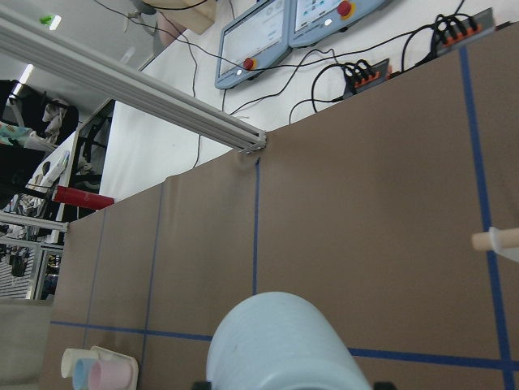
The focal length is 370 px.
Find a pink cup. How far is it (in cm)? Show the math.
Position in the image: (109, 374)
Opposite edges: (89, 374), (131, 374)
Size in the image = 131 - 89 = 42 px
Real size ~ 10.5 cm
Depth = focal length * real size / size in the image = 370 * 10.5 / 42 = 92.5 cm
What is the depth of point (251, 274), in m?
0.707
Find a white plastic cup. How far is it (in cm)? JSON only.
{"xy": [274, 343], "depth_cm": 12.9}
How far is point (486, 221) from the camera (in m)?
0.437
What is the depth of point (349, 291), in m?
0.547
